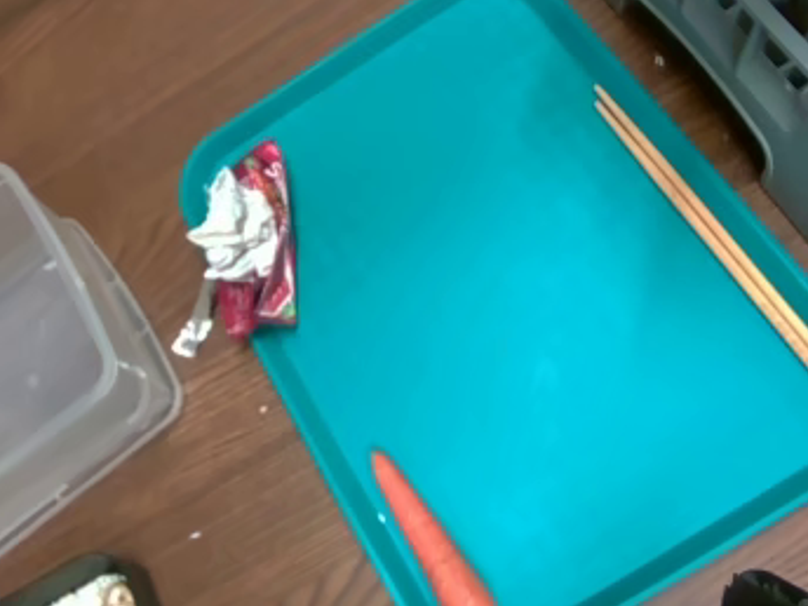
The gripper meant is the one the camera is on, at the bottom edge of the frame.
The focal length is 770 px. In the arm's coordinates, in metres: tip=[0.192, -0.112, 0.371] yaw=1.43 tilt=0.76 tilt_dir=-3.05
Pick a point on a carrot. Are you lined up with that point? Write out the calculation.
Carrot: at (463, 597)
Where the gripper would land if it went straight down: (491, 560)
Gap right in the image ≈ -0.014 m
Gap up in the image ≈ -0.020 m
Image right, in the arm's axes = (cos(yaw), sin(yaw)) = (cos(1.43), sin(1.43)) = (0.140, 0.990)
Image up, in the arm's axes = (-sin(yaw), cos(yaw)) = (-0.990, 0.140)
Move = gap right × image right + gap up × image up = -0.014 × (0.140, 0.990) + (-0.020) × (-0.990, 0.140) = (0.018, -0.017) m
New position = tip + move = (0.192, -0.112) + (0.018, -0.017) = (0.210, -0.129) m
Length of the move = √(0.018² + (-0.017)²) = 0.025 m
Lined up (within 0.02 m)? 0.025 ≥ 0.02, so no
